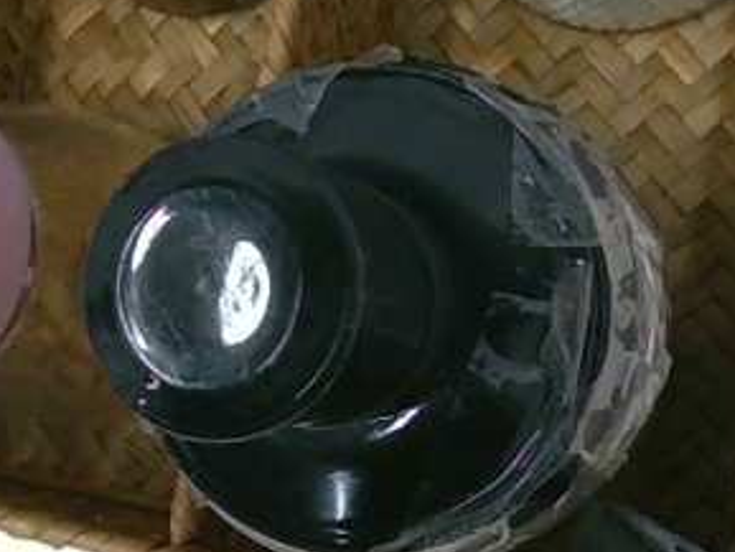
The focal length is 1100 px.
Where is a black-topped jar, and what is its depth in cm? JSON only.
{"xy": [377, 303], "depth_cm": 9.0}
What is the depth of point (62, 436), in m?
0.251
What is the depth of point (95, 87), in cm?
25.3
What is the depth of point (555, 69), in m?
0.219
